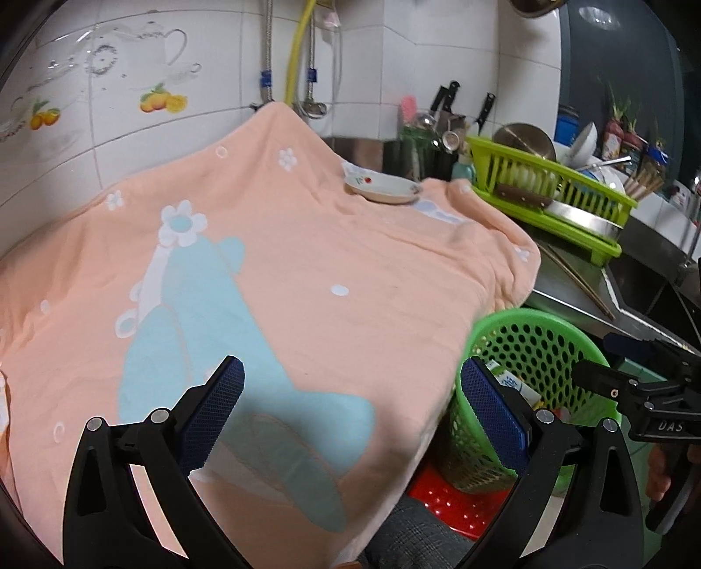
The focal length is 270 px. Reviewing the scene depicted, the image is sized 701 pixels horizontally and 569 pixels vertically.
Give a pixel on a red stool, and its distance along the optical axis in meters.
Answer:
[451,499], 0.326 meters

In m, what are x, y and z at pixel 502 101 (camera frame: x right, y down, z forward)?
(0.453, -0.549, 0.588)

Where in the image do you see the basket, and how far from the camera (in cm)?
[526, 315], 34.5 cm

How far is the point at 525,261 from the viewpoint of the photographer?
39.9 centimetres

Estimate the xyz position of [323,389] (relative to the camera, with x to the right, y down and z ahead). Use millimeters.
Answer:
(-24, 90, 215)

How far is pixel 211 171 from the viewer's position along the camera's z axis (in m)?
0.44

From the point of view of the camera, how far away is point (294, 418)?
0.19m

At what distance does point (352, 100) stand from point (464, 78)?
36.9 centimetres

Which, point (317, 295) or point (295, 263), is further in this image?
point (295, 263)

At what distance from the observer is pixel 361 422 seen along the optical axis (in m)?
0.19

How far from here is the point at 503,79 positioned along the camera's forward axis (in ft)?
1.78

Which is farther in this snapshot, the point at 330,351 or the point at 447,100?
the point at 447,100

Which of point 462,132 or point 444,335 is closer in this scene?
point 444,335

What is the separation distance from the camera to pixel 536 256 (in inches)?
15.90

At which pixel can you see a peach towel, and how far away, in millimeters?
[307,263], 367 millimeters

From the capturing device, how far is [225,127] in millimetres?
452

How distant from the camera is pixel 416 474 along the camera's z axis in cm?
37.3

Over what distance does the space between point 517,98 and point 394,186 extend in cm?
50.6

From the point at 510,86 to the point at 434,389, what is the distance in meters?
0.86

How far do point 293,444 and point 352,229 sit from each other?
13.45 inches
